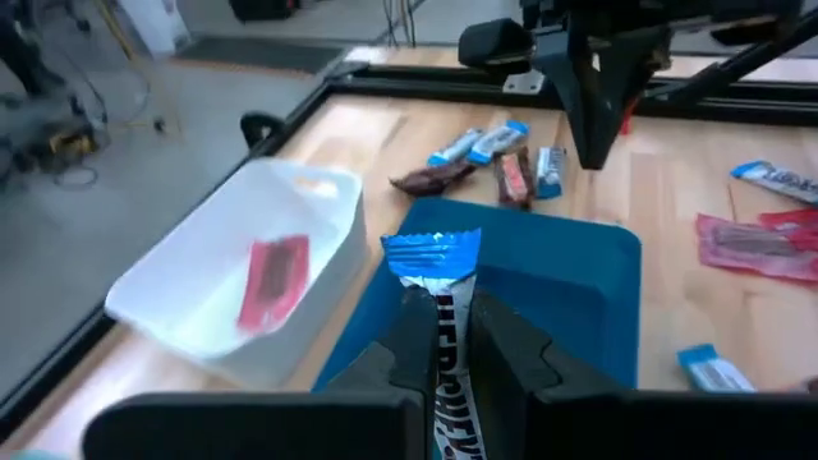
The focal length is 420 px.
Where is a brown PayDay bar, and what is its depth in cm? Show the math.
Pixel: (427, 180)
Opposite edges: (398, 188), (470, 173)
Apparent size = √((470 − 398)² + (188 − 173)²) = 74 px
Actual size ≈ 8.6 cm
Distance from the camera = focal length × actual size / apparent size = 420 × 8.6 / 74 = 48.8 cm
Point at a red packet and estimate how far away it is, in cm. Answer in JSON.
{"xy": [743, 247], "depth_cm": 36.7}
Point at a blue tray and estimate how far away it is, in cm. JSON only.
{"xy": [560, 263], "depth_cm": 35.9}
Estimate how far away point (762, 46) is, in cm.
44.3
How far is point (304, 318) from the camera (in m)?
0.333
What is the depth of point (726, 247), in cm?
37.0
